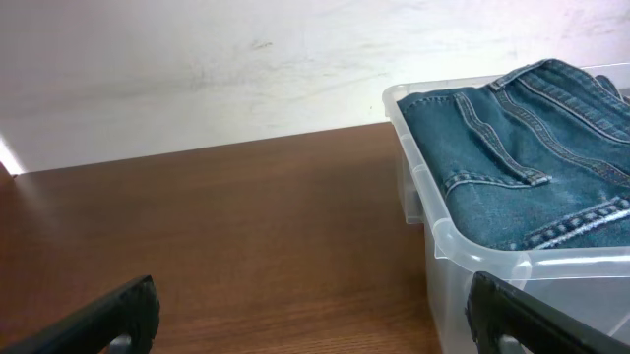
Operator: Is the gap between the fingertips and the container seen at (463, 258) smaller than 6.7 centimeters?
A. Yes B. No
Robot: B
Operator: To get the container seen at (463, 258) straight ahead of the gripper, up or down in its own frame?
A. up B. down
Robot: B
